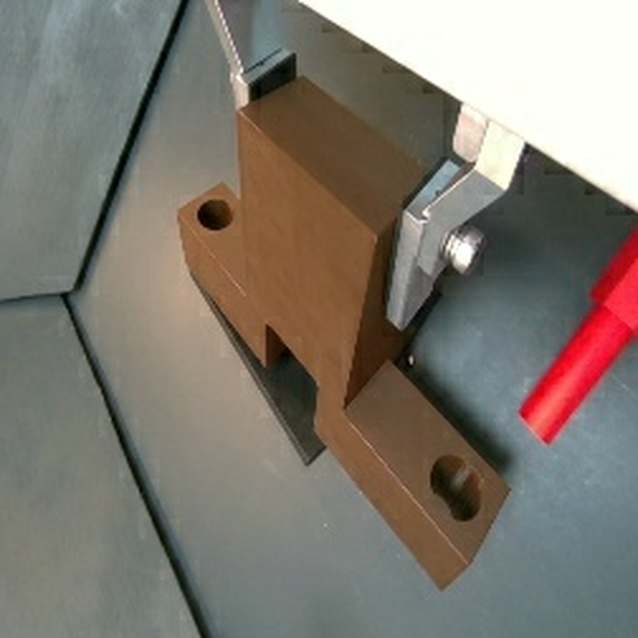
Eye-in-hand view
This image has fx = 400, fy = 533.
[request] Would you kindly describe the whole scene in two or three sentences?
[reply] Two metal gripper fingers are on either side of a brown block that has a low flange with a hole at each end. Part of a red rod-like object is visible at the right edge. Flat grey panels with dark seams fill the background, and a plain white shape covers the upper right corner.
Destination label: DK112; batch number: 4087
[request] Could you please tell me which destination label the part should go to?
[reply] Label DK112
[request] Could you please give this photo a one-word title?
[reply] Gripping
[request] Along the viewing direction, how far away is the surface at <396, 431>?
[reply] 0.158m.
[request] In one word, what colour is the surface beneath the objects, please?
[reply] Grey
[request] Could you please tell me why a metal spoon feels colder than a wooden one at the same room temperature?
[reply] Metal conducts heat away from your hand faster than wood does.
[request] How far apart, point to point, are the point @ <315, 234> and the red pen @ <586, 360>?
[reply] 0.113m.
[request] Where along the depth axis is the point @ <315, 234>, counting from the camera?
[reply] 0.127m.
